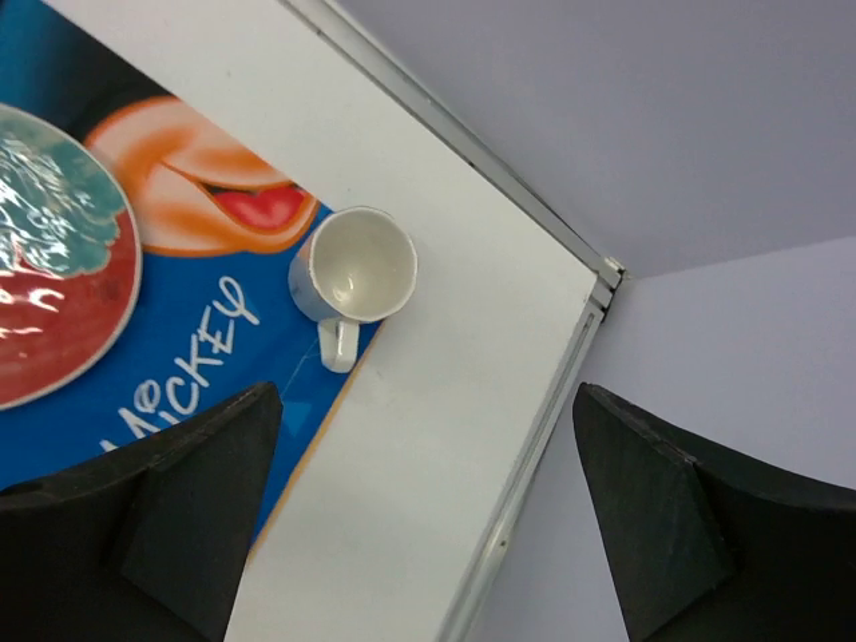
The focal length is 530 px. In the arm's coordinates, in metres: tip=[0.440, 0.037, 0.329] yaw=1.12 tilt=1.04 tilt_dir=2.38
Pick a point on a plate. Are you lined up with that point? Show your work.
Plate: pixel (70, 240)
Where the gripper would land if it went straight down: (249, 382)
Error right in the image ≈ -0.132 m
Error up in the image ≈ 0.105 m
Image right, in the arm's axes = (cos(yaw), sin(yaw)) = (cos(1.12), sin(1.12)) = (0.436, 0.900)
Image up, in the arm's axes = (-sin(yaw), cos(yaw)) = (-0.900, 0.436)
Move = error right * image right + error up * image up = -0.132 * (0.436, 0.900) + 0.105 * (-0.900, 0.436) = (-0.152, -0.073) m
New position = tip + move = (0.440, 0.037) + (-0.152, -0.073) = (0.288, -0.036) m
Distance to move = sqrt((-0.152)^2 + (-0.073)^2) = 0.169 m
Lined up (within 0.02 m)? 0.169 >= 0.02, so no
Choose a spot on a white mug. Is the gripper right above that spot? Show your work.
White mug: pixel (352, 273)
Where the gripper would land if it went straight down: (249, 382)
Error right in the image ≈ 0.080 m
Error up in the image ≈ 0.094 m
Image right, in the arm's axes = (cos(yaw), sin(yaw)) = (cos(1.12), sin(1.12)) = (0.436, 0.900)
Image up, in the arm's axes = (-sin(yaw), cos(yaw)) = (-0.900, 0.436)
Move = error right * image right + error up * image up = 0.080 * (0.436, 0.900) + 0.094 * (-0.900, 0.436) = (-0.050, 0.113) m
New position = tip + move = (0.440, 0.037) + (-0.050, 0.113) = (0.390, 0.150) m
Distance to move = sqrt((-0.050)^2 + 0.113^2) = 0.124 m
Lined up (within 0.02 m)? 0.124 >= 0.02, so no
